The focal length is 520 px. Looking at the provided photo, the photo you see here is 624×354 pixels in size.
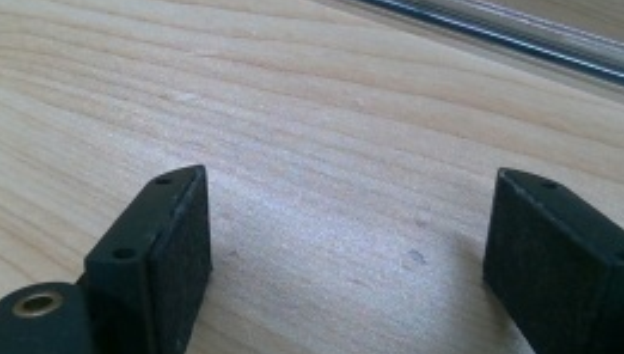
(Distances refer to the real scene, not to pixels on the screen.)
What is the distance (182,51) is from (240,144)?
34 mm

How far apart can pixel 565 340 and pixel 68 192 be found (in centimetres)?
10.1

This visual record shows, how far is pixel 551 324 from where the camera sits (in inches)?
2.82

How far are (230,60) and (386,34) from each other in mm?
42

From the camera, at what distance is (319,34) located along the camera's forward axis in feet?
0.456

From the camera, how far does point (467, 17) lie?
142mm

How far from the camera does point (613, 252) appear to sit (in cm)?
6.4

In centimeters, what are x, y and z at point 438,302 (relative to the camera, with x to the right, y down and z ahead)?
(2.5, 2.5, 10.2)

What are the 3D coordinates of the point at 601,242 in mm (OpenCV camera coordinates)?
(37, 8, 66)

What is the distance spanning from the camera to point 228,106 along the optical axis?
0.127m

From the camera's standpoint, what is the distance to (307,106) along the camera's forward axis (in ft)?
0.416

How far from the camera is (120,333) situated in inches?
2.40

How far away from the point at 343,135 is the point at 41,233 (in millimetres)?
70

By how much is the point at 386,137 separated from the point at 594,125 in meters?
0.050

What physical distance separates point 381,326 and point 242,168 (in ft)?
0.151

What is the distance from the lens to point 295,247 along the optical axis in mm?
108

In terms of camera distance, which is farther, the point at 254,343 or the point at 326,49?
the point at 326,49

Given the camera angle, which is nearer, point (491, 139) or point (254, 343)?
point (254, 343)

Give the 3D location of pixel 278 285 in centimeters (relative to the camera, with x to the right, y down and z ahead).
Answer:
(-0.7, 2.2, 10.4)

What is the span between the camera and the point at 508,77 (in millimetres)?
132
